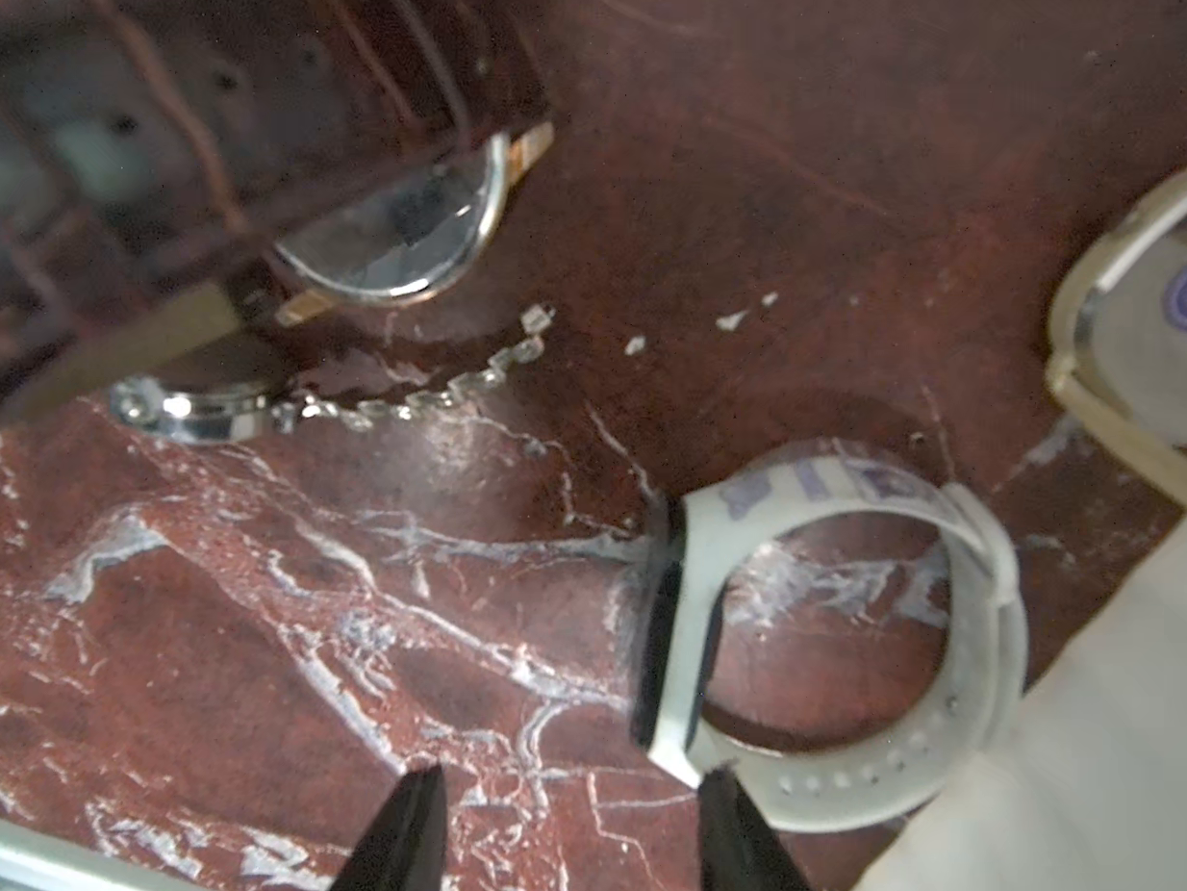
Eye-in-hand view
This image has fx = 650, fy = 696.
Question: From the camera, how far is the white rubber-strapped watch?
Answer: 126 mm

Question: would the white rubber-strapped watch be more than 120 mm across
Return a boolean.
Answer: false

